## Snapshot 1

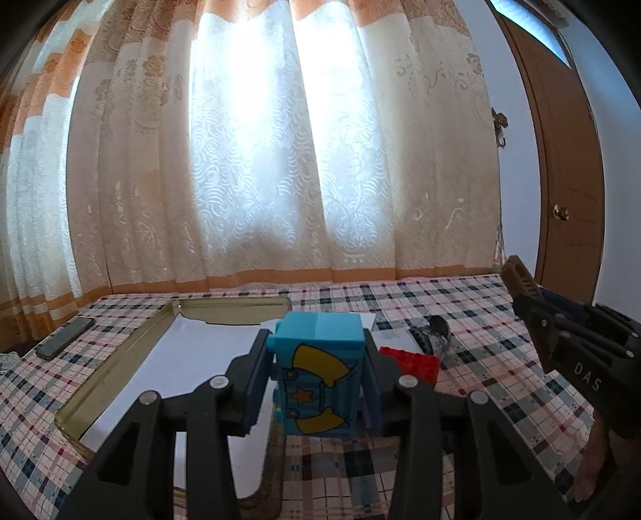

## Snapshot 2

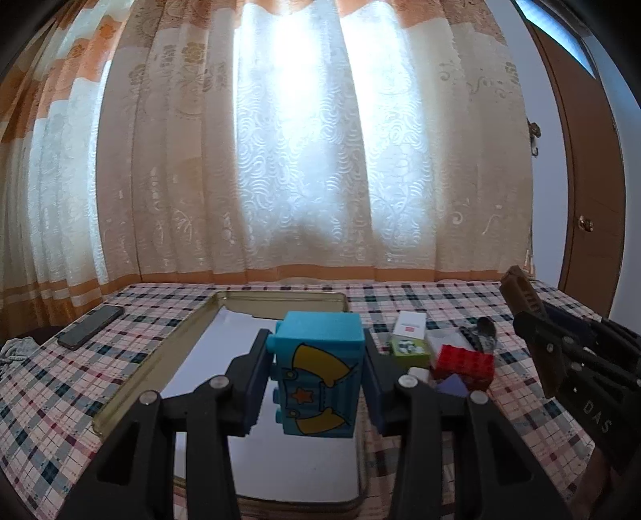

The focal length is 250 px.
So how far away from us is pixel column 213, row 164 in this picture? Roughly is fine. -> The camera sees pixel column 213, row 164 at a depth of 0.44 metres.
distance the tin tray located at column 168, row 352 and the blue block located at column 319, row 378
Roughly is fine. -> The vector from the tin tray located at column 168, row 352 to the blue block located at column 319, row 378 has a length of 0.21 metres.
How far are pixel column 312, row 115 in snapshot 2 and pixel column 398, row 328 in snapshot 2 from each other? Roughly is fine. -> distance from pixel column 312, row 115 in snapshot 2 to pixel column 398, row 328 in snapshot 2 is roughly 0.43 metres
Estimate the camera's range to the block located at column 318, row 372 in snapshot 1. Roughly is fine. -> Along the camera's viewing axis, the block located at column 318, row 372 in snapshot 1 is 0.10 metres out.
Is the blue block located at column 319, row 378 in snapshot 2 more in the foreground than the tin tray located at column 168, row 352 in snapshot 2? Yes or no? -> Yes.
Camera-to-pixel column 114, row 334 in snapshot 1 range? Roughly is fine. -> The z-distance from the camera to pixel column 114, row 334 in snapshot 1 is 0.32 metres.
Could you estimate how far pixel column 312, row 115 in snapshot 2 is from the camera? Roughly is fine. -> The estimated depth of pixel column 312, row 115 in snapshot 2 from the camera is 0.42 metres.
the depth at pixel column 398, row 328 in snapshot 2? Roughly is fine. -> The camera is separated from pixel column 398, row 328 in snapshot 2 by 0.30 metres.
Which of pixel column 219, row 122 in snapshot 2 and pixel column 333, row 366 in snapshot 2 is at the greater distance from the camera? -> Of pixel column 219, row 122 in snapshot 2 and pixel column 333, row 366 in snapshot 2, the one farther from the camera is pixel column 219, row 122 in snapshot 2.
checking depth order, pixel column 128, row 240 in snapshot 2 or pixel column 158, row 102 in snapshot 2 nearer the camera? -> Comparing how far pixel column 128, row 240 in snapshot 2 and pixel column 158, row 102 in snapshot 2 are from the camera, the nearer is pixel column 158, row 102 in snapshot 2.
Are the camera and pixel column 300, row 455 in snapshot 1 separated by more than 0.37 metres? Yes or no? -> No.
